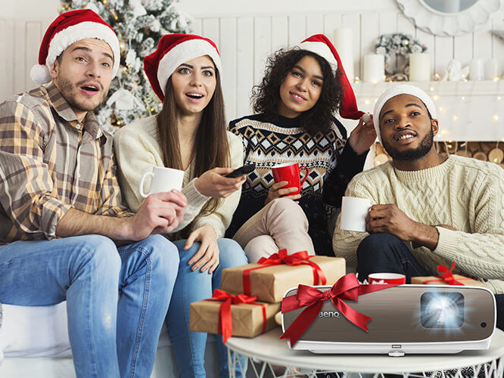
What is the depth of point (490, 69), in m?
3.73
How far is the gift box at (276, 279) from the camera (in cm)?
121.2
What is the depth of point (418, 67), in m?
3.77
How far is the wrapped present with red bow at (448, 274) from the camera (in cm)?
121.0
